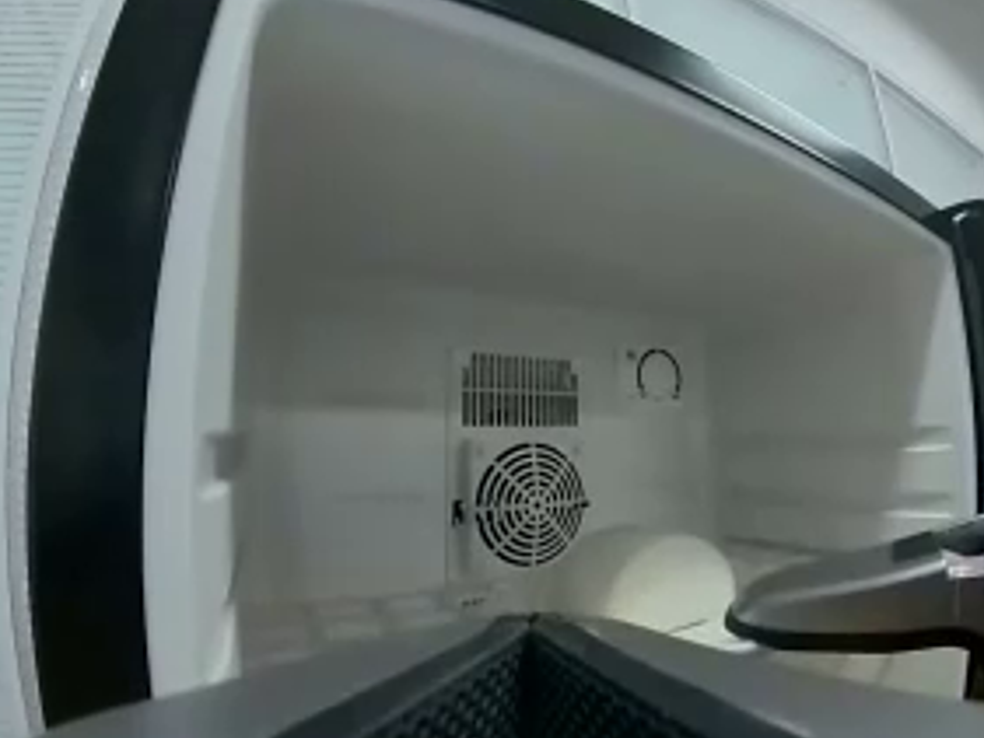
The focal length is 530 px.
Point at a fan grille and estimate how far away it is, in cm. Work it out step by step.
Position in the image: (523, 501)
Opposite edges: (509, 564), (549, 445)
Size in the image = √((549 - 509)² + (564 - 445)²) = 126 px
Real size ≈ 8.0 cm
Depth = focal length · real size / size in the image = 530 · 8.0 / 126 = 33.7 cm
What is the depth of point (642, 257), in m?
0.269
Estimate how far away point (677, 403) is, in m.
0.404
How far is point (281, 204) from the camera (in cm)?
18.1
